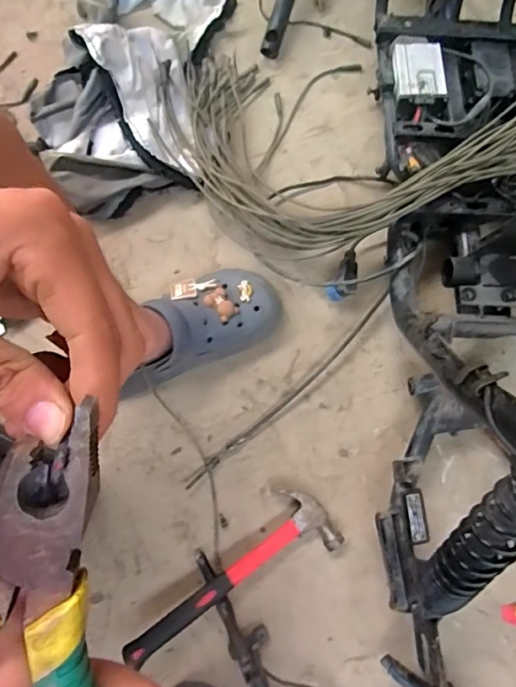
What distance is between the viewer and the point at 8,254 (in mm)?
157

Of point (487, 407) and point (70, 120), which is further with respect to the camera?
point (70, 120)

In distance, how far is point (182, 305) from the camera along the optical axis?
631 millimetres

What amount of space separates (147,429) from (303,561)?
0.863 ft

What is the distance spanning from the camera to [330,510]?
0.642 metres

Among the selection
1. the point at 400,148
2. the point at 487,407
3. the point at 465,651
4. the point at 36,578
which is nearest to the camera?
the point at 36,578

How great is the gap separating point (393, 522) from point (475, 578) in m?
0.156

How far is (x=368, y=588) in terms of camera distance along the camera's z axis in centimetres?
61.9

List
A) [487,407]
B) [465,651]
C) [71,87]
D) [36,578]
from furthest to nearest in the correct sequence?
[71,87] → [465,651] → [487,407] → [36,578]

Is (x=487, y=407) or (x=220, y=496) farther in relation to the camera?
(x=220, y=496)

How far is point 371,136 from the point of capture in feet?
2.438

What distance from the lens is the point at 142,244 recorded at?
726 mm

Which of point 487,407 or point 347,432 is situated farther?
point 347,432

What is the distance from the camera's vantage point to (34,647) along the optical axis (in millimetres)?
161

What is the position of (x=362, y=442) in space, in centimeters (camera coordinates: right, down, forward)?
(14.0, 13.2, 65.8)

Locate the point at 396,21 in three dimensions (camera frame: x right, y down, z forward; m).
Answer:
(0.203, -0.470, 0.703)

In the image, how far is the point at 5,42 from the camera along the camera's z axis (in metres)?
0.782

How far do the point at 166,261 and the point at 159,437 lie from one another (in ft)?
0.818

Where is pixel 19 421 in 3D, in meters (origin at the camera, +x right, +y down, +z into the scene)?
(-0.078, 0.026, 0.166)

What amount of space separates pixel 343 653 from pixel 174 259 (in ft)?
1.825

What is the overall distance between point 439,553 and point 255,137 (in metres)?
0.610

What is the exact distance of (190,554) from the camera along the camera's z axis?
24.92 inches

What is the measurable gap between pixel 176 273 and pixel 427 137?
402 millimetres
